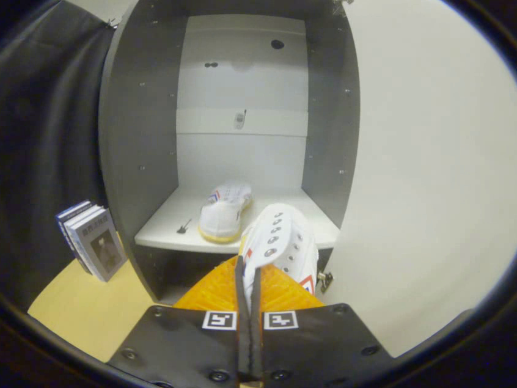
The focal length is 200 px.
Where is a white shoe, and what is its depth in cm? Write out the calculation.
Pixel: (219, 222)
Edges: (206, 204), (241, 216)
Apparent size = √((241 - 206)² + (216 - 204)²) = 37 px
Real size ≈ 5.4 cm
Depth = focal length · real size / apparent size = 200 · 5.4 / 37 = 29.2 cm
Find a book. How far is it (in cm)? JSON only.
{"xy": [94, 236], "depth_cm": 42.6}
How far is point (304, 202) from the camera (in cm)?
44.1
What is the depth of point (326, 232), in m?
0.308
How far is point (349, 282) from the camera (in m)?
0.234
